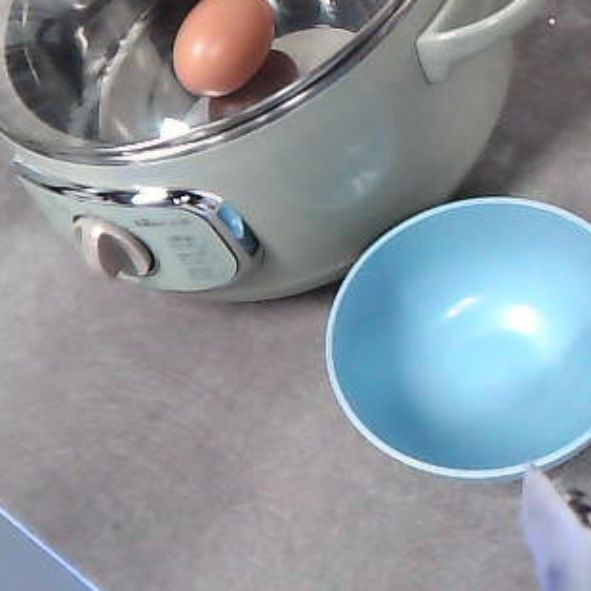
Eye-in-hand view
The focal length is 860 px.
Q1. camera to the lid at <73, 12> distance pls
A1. The lid at <73, 12> sits about 454 mm away.

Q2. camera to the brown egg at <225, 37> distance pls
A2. The brown egg at <225, 37> sits about 420 mm away.

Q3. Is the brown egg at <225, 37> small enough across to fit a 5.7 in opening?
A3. yes

